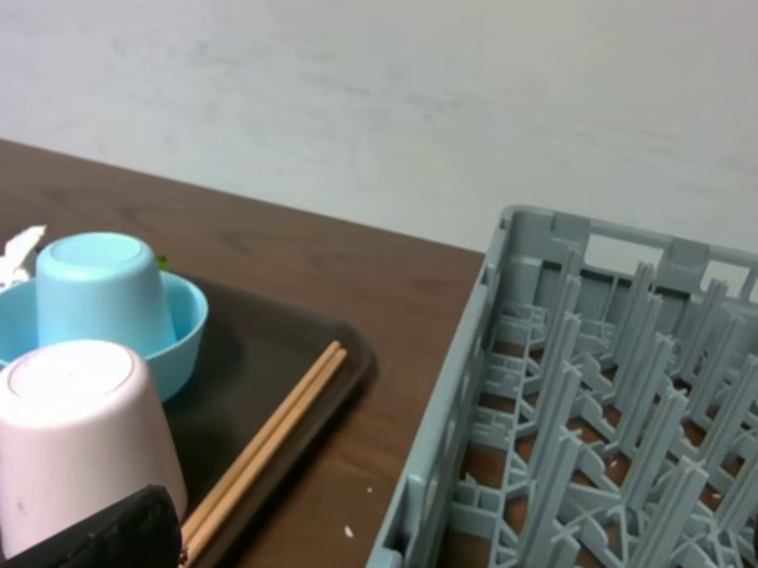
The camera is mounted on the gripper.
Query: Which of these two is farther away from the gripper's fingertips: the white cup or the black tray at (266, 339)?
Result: The black tray.
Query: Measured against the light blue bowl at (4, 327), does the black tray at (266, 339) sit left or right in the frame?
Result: Right.
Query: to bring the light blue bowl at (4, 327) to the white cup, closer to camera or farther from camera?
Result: Closer.
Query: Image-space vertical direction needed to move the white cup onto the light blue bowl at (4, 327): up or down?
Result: Up.
